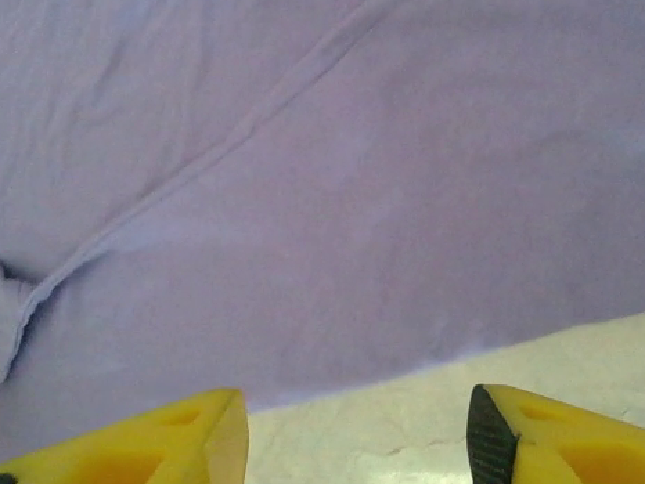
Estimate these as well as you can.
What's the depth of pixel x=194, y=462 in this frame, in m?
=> 0.069 m.
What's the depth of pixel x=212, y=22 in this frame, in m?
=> 0.286 m.
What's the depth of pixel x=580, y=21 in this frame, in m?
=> 0.195 m.
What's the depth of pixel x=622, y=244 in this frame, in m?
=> 0.200 m.
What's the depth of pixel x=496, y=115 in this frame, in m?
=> 0.217 m.
